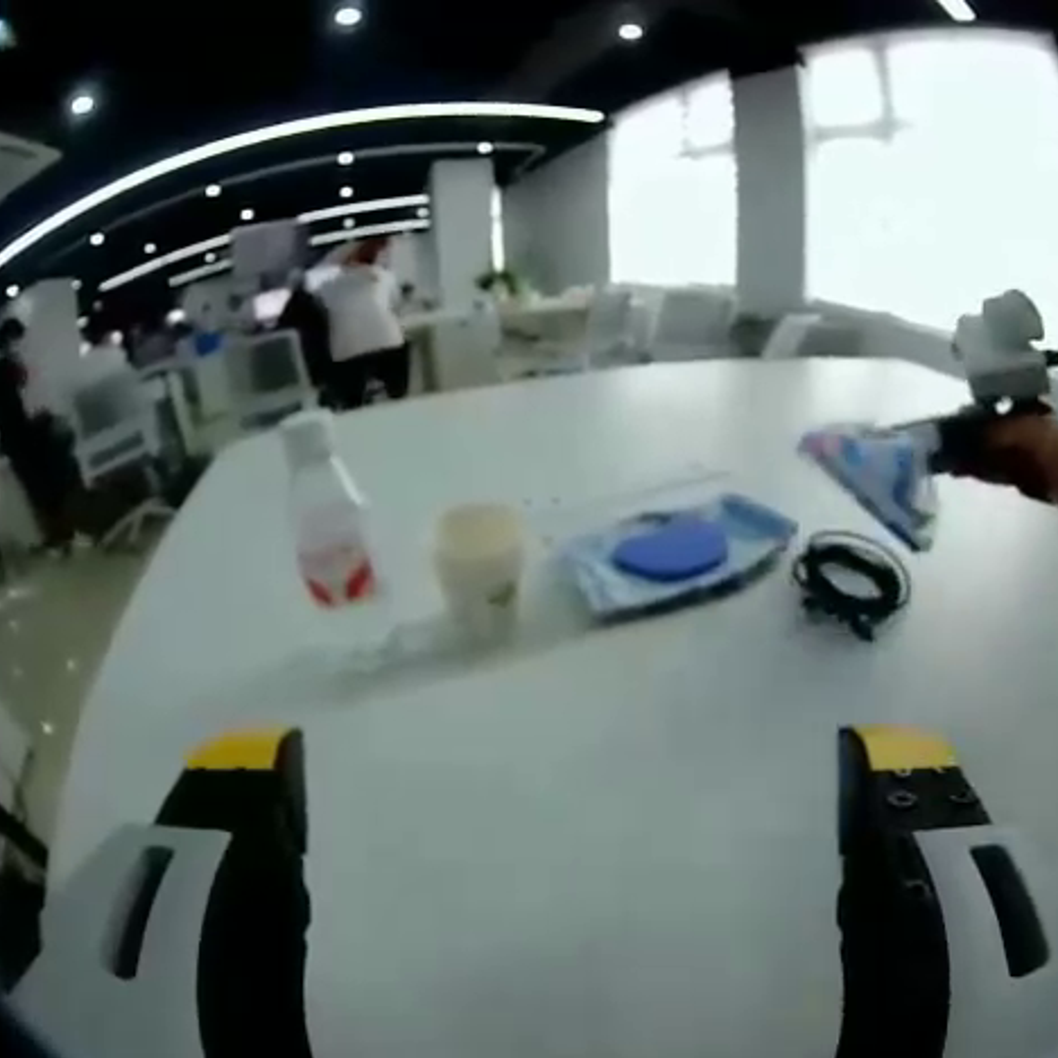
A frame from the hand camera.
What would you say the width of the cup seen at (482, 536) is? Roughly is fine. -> Around 5 cm, I'd say.
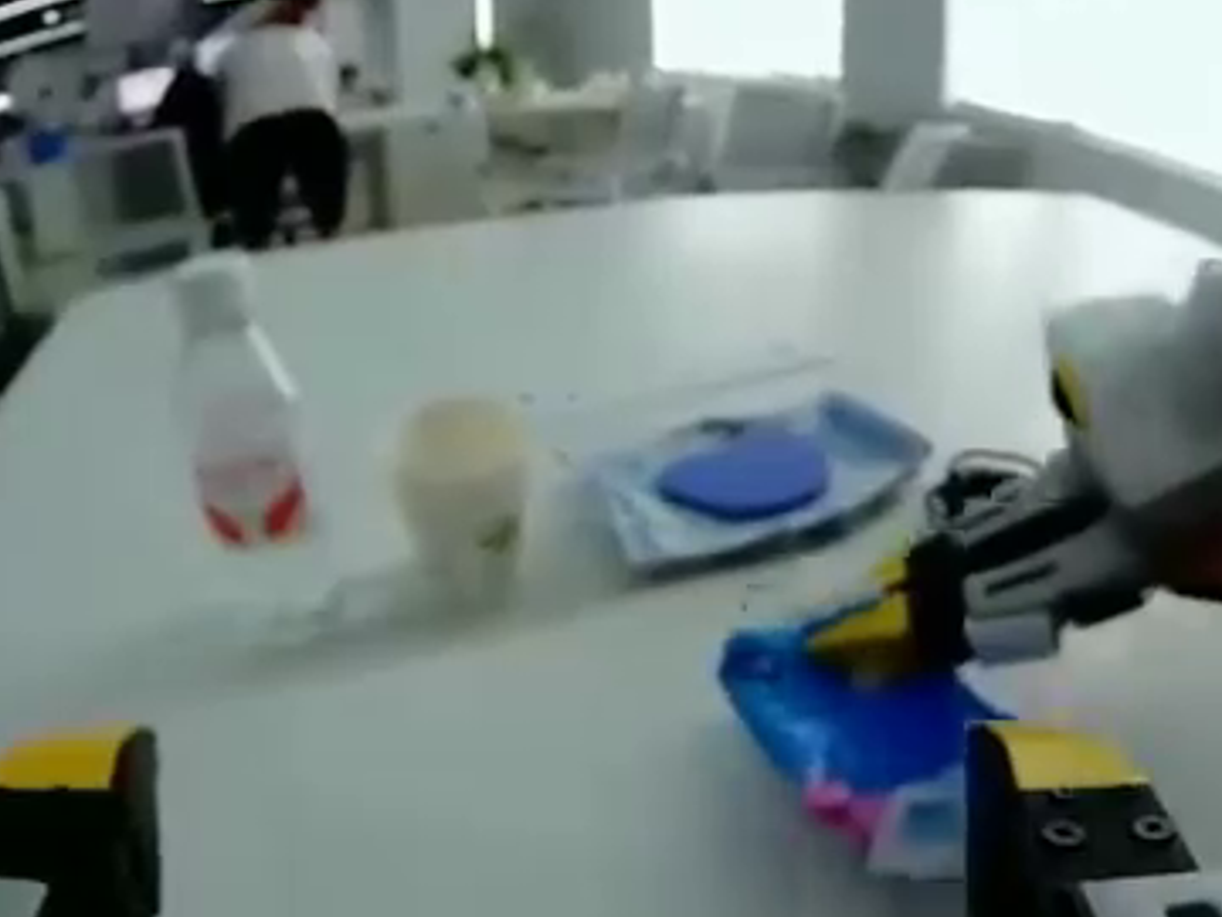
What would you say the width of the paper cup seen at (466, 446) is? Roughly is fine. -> Around 5 cm, I'd say.
